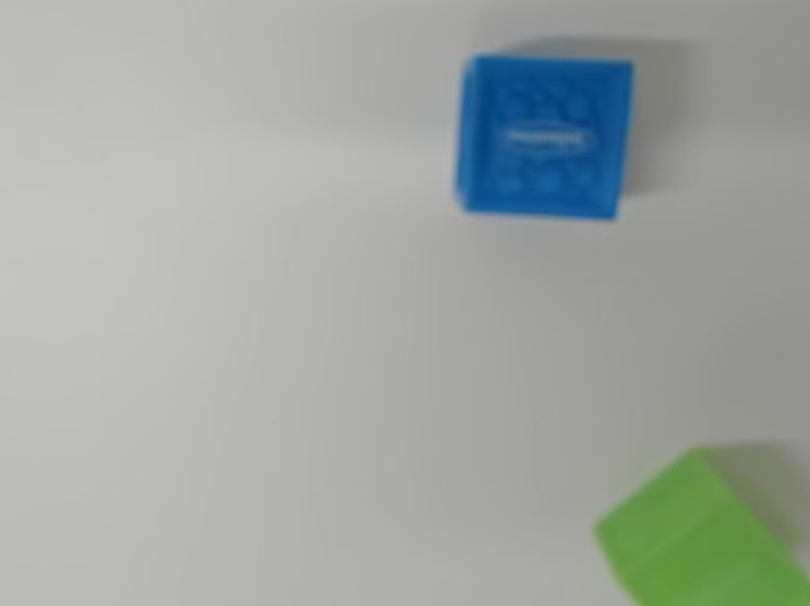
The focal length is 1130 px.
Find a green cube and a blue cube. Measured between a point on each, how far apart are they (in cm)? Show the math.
Green cube: pixel (688, 551), depth: about 42.1 cm
Blue cube: pixel (544, 119), depth: about 39.2 cm
Offset in the image plane: about 16.5 cm
Depth offset = 42.1 - 39.2 = 2.9 cm
Total distance = sqrt(offset in the image plane^2 + depth offset^2) = sqrt(16.5^2 + 2.9^2) = 16.8 cm
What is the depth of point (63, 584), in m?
0.491
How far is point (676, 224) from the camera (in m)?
0.446
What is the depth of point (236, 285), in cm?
45.9
